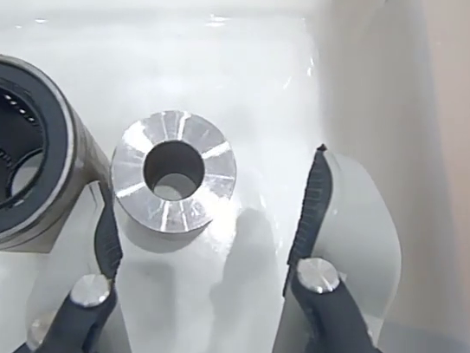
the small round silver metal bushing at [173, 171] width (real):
37 millimetres
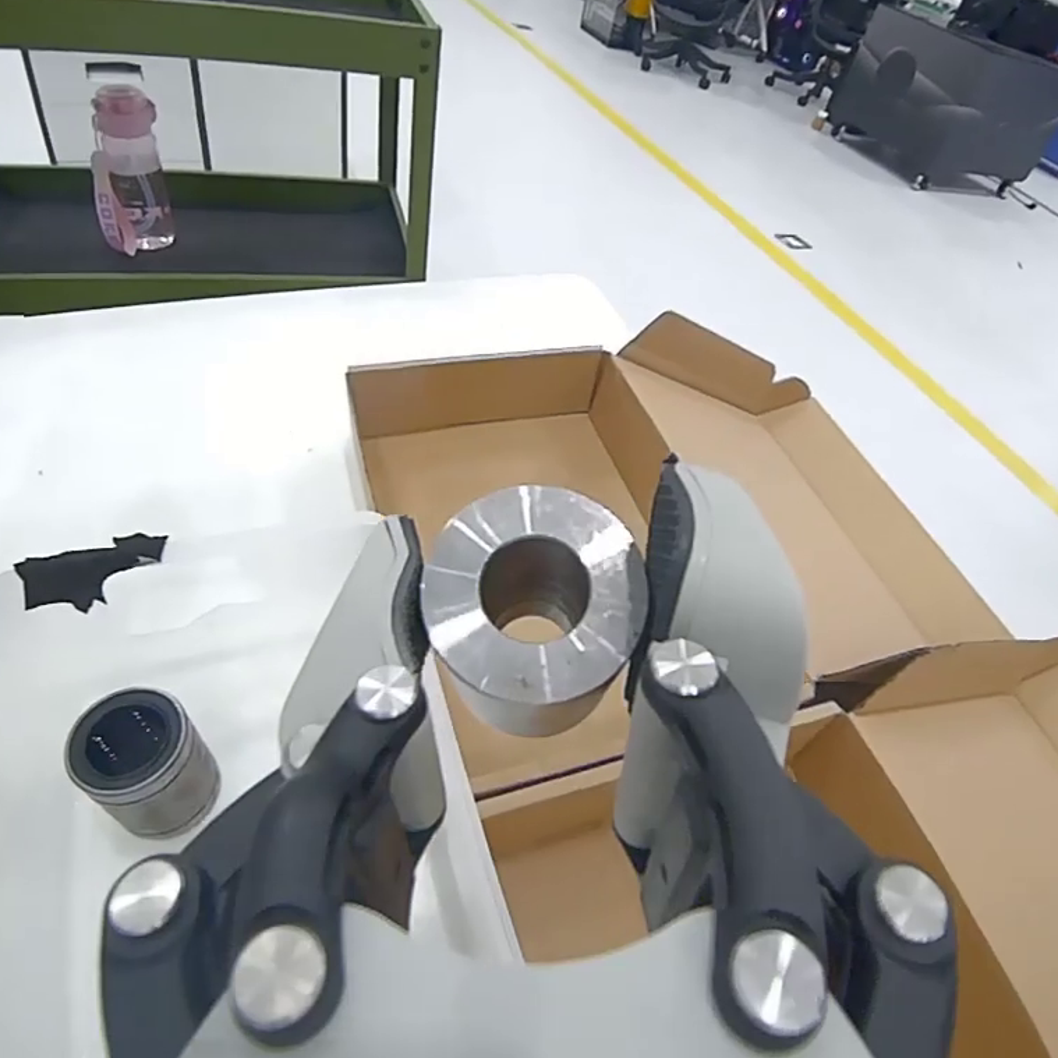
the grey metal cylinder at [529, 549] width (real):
39 millimetres
